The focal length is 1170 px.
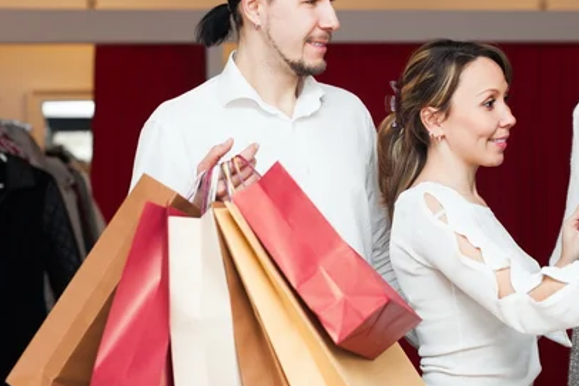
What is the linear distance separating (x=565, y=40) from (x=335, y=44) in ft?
3.77

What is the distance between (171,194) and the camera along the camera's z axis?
6.05ft

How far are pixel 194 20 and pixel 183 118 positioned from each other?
3.22m

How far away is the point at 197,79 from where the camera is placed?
560cm

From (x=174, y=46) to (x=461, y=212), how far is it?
12.2 feet

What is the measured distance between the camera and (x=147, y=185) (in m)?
1.83

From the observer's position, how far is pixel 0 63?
7.36 metres

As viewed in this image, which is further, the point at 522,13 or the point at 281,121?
the point at 522,13

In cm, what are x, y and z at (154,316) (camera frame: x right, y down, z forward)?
(-20, 18, 172)

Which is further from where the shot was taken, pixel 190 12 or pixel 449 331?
pixel 190 12

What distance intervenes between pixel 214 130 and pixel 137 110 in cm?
348

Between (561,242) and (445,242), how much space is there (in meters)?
0.38

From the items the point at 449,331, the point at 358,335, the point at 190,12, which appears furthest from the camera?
the point at 190,12

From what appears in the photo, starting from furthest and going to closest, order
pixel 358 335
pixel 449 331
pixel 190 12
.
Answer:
pixel 190 12
pixel 449 331
pixel 358 335

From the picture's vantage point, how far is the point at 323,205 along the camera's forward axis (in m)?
2.34

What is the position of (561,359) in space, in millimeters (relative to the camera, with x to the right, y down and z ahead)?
(1250, 769, 5339)

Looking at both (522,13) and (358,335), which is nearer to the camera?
(358,335)

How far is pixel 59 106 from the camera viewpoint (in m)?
7.45

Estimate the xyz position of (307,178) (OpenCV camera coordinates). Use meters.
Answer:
(0.04, -0.03, 2.33)

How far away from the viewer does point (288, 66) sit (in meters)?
2.28

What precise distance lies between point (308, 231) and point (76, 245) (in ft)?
8.90

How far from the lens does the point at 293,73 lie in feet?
7.61

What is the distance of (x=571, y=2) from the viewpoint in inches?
292
